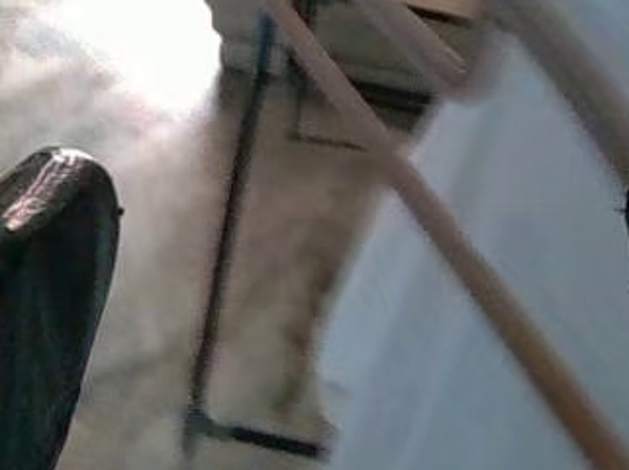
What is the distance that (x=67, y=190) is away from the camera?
0.089 metres

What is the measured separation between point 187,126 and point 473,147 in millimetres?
922

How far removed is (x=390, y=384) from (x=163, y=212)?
66.2 cm

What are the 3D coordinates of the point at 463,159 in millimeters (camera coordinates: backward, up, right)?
(-370, 35, 69)

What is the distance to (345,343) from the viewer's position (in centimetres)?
52.0

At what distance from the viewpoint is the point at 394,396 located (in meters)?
0.466

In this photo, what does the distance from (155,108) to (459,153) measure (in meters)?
0.945

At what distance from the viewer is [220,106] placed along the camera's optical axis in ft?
4.211

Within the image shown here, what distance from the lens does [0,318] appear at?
69 mm

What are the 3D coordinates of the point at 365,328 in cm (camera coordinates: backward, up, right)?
(-49.4, -5.6, 3.1)

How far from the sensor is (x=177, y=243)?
40.82 inches

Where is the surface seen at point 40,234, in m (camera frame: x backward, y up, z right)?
(-0.078, 0.000, -0.027)

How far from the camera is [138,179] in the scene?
111.6cm

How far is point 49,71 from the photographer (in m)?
1.278

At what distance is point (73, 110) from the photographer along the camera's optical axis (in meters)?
1.212

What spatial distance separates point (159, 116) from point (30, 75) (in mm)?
226
